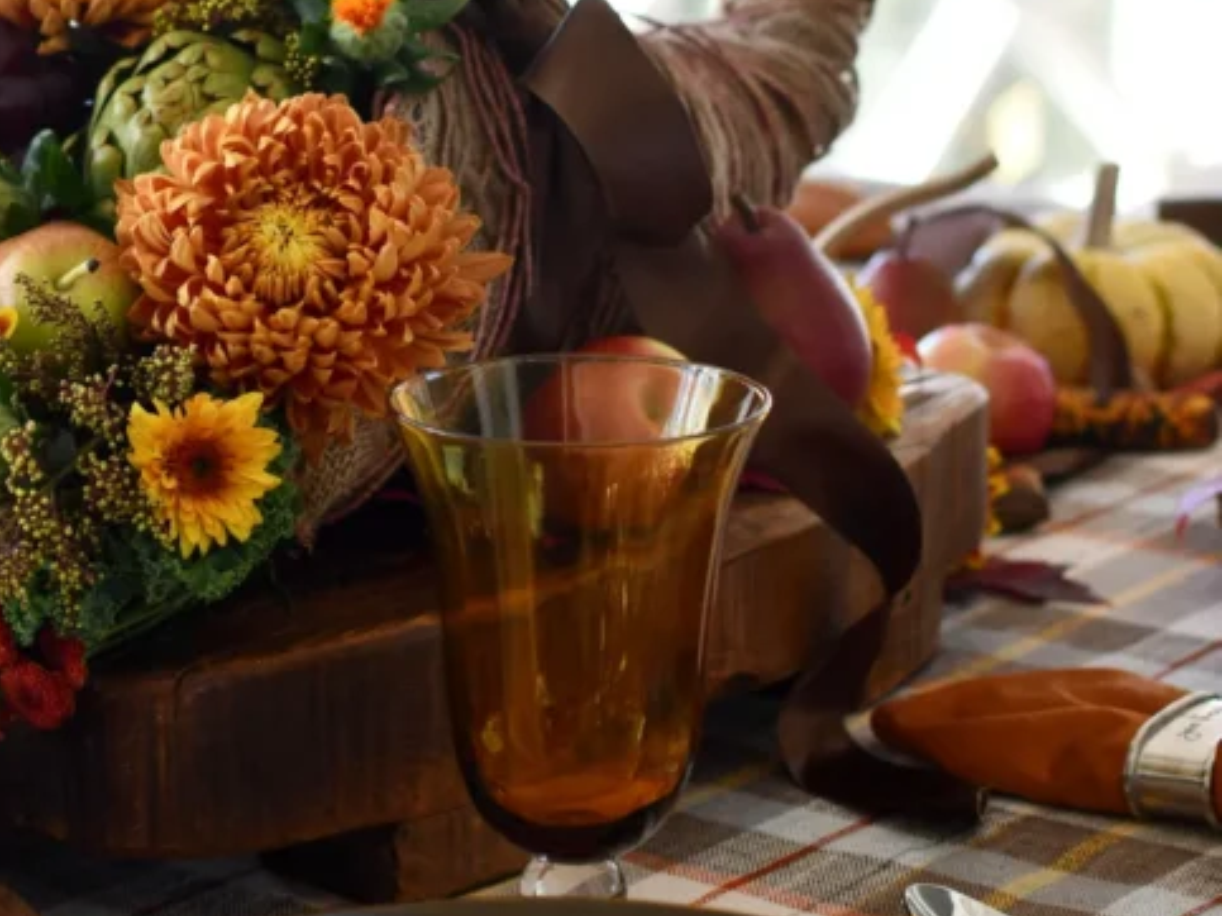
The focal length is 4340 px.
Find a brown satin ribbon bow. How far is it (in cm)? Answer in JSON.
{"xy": [646, 244], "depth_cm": 136.6}
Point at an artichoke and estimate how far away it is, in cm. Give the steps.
Location: (173, 97)
Edge pixels: (89, 150), (271, 36)
Size in the image = √((271 - 89)² + (150 - 36)²) = 215 px
True size ≈ 6.5 cm
Distance from the camera = focal length × true size / size in the image = 4340 × 6.5 / 215 = 131.2 cm
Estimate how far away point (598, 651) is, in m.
1.126
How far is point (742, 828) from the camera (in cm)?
133.4
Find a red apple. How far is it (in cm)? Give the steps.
Location: (803, 299)
Edge pixels: (742, 216), (866, 390)
Size in the image = √((866 - 742)² + (390 - 216)²) = 214 px
True size ≈ 7.1 cm
Distance from the camera = focal length × true size / size in the image = 4340 × 7.1 / 214 = 144.0 cm
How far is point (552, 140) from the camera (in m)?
1.364
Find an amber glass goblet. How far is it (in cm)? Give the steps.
Location: (575, 585)
Edge pixels: (580, 358), (585, 891)
Size in the image = √((585 - 580)² + (891 - 358)²) = 533 px
True size ≈ 14.0 cm
Distance from the camera = focal length × true size / size in the image = 4340 × 14.0 / 533 = 114.0 cm
